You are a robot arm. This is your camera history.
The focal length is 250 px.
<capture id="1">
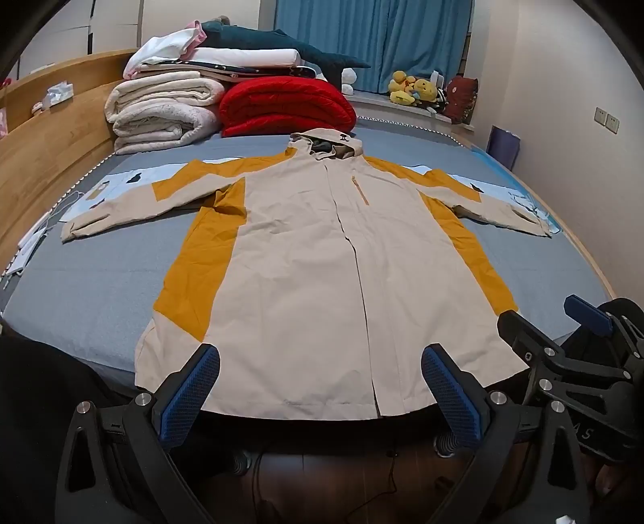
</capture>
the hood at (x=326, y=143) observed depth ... 74.4cm
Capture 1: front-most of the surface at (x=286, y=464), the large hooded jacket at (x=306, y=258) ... the large hooded jacket at (x=306, y=258)
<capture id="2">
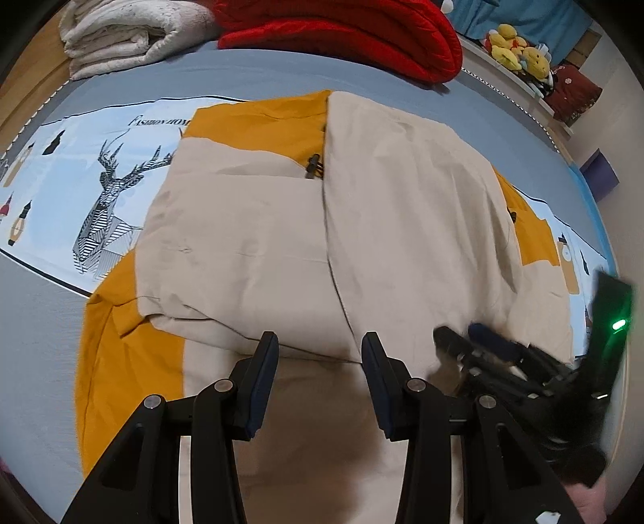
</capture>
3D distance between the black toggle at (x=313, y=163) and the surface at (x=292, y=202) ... 4.7cm
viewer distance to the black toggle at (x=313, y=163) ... 20.8cm
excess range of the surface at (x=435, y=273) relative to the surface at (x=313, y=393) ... 4.0cm
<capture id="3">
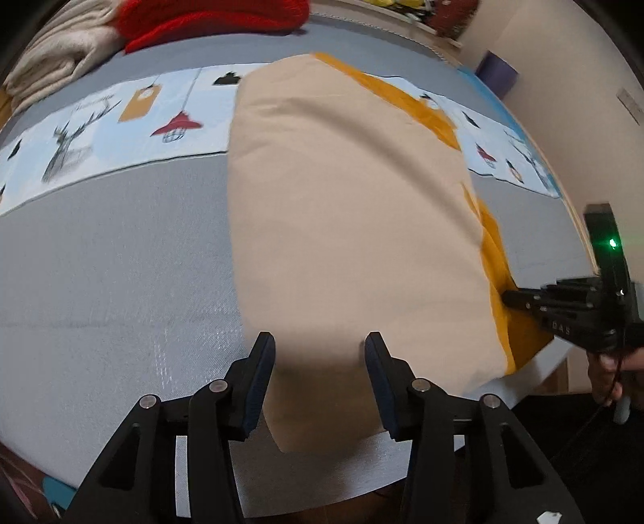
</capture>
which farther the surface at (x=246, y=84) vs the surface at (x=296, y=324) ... the surface at (x=246, y=84)
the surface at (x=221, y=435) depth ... 5.6cm
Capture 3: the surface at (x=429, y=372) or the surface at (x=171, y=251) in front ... the surface at (x=429, y=372)
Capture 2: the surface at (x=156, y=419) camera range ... 5.5cm
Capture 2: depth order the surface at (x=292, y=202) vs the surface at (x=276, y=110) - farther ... the surface at (x=276, y=110)
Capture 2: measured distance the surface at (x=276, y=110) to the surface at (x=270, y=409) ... 31.7cm
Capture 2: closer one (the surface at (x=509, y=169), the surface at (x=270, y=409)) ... the surface at (x=270, y=409)
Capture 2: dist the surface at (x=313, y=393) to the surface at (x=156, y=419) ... 12.5cm
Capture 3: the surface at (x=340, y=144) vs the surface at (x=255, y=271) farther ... the surface at (x=340, y=144)
